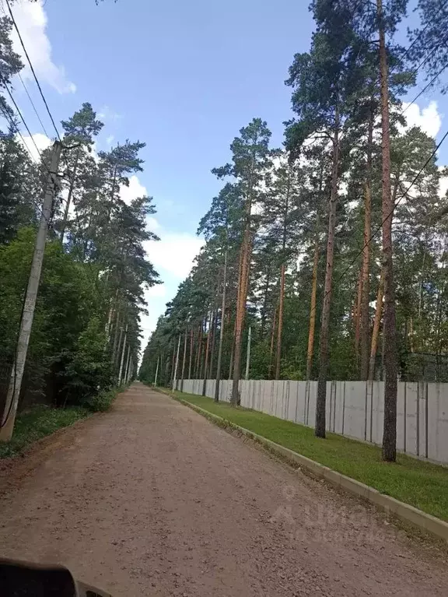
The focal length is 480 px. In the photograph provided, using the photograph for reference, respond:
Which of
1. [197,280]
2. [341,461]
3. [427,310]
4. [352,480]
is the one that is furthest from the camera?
[197,280]

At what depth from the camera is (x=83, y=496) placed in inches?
268

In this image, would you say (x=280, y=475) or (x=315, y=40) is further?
(x=315, y=40)

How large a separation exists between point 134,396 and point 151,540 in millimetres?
40690

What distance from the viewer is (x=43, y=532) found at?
5.10 meters

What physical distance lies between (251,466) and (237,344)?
23452 millimetres

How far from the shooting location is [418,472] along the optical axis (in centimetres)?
1055

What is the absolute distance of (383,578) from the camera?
4.55m

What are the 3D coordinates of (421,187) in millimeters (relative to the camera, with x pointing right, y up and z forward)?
(11296, 6347, 27188)

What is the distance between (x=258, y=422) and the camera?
21.5 meters

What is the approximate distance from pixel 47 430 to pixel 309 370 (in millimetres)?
19565

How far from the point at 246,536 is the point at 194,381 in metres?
58.9

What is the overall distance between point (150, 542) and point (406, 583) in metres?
2.55

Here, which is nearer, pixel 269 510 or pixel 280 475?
pixel 269 510

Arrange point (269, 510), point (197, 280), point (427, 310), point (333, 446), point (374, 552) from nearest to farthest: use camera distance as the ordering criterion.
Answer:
point (374, 552) → point (269, 510) → point (333, 446) → point (427, 310) → point (197, 280)

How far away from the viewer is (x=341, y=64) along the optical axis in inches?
539

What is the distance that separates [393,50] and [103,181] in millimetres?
24956

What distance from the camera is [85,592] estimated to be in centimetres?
221

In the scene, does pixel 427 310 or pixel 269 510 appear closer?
pixel 269 510

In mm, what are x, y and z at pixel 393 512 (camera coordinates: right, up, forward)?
(2522, -3174, 7070)

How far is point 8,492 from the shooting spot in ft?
22.7

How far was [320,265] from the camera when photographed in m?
32.7

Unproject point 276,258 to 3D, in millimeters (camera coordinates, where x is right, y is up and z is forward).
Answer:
(3671, 2828, 33312)
